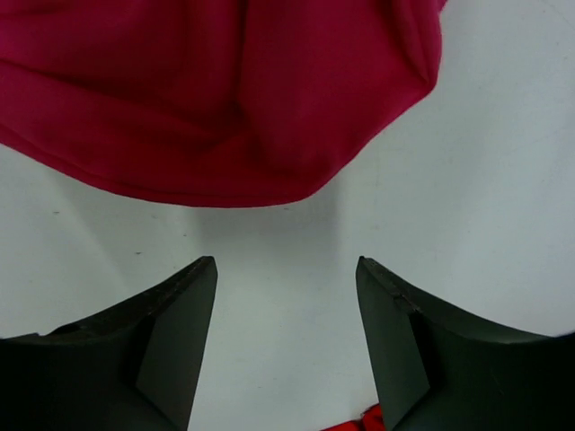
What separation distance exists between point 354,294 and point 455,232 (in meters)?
0.073

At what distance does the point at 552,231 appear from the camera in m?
0.227

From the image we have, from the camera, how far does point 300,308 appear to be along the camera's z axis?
22.9 cm

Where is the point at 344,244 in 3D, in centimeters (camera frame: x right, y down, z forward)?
(3.3, 1.7, 19.7)

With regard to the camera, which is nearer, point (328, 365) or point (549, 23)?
point (549, 23)

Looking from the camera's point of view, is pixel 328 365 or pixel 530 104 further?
pixel 328 365

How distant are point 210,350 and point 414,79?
0.681 ft

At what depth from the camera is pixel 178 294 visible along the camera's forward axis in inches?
3.98

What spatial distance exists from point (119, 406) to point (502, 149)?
0.188 m

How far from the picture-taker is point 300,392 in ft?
1.046

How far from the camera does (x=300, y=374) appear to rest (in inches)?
11.56

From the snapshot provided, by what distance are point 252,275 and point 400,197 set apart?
9.0 centimetres

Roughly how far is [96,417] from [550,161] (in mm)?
222

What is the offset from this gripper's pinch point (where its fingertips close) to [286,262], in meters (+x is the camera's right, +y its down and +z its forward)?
(0.001, 0.006, 0.049)

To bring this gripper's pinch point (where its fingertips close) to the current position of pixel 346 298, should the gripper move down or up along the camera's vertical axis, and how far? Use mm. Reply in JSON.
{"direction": "down", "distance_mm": 35}

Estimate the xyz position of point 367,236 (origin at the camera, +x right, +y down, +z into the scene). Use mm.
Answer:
(46, 12, 196)

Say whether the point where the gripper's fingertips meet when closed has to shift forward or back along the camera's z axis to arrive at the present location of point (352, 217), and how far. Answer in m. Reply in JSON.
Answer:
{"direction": "forward", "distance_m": 0.035}

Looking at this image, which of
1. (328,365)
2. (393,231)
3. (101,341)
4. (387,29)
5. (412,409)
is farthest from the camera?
(328,365)

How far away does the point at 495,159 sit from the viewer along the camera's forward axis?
0.579 ft

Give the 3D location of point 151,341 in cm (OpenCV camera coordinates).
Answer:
(-3.1, 3.0, 8.2)

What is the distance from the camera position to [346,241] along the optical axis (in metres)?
0.195

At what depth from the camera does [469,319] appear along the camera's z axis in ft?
0.259

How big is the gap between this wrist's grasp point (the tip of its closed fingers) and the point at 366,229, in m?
0.063

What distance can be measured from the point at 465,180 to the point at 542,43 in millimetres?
67

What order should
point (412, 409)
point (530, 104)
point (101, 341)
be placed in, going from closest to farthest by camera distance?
point (101, 341) < point (412, 409) < point (530, 104)

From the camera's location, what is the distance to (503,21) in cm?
13.1

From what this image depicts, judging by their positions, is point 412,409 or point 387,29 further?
point 387,29
